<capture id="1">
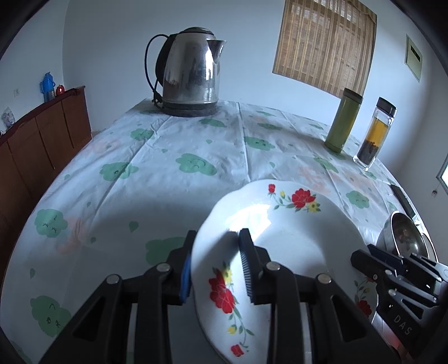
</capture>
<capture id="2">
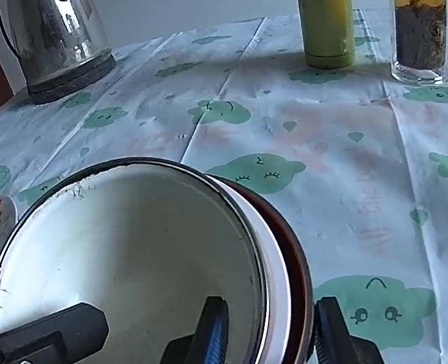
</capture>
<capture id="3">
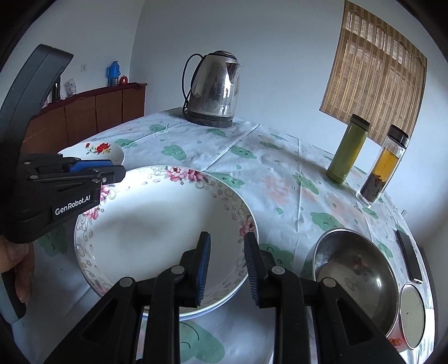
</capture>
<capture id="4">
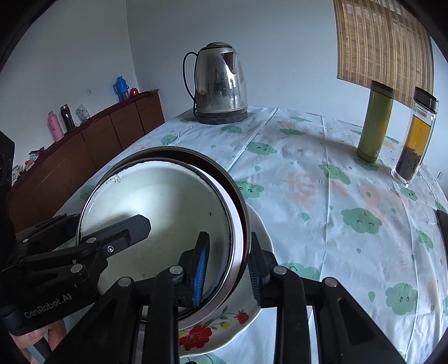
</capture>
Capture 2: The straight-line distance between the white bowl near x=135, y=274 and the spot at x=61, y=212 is 40 millimetres.
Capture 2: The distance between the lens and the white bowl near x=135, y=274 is 149 millimetres.
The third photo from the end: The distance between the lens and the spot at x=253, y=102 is 354 millimetres.
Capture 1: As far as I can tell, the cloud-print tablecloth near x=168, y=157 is 256 millimetres from the camera.
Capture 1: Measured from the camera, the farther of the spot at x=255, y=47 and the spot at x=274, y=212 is the spot at x=255, y=47.
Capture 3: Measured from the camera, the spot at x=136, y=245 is 146 millimetres away.
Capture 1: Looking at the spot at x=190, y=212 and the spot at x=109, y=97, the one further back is the spot at x=109, y=97.
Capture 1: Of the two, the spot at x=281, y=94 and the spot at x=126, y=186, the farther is the spot at x=281, y=94.
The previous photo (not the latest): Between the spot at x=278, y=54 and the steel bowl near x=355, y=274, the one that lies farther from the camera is the spot at x=278, y=54.
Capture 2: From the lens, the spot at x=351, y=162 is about 248 millimetres away.
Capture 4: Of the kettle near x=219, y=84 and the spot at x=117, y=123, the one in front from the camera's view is the kettle near x=219, y=84.
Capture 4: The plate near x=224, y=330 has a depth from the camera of 89 millimetres.
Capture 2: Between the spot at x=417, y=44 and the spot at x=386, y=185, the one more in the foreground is the spot at x=386, y=185.
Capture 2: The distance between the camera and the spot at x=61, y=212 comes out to 144 millimetres.
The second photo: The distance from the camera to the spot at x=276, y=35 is 531 millimetres.
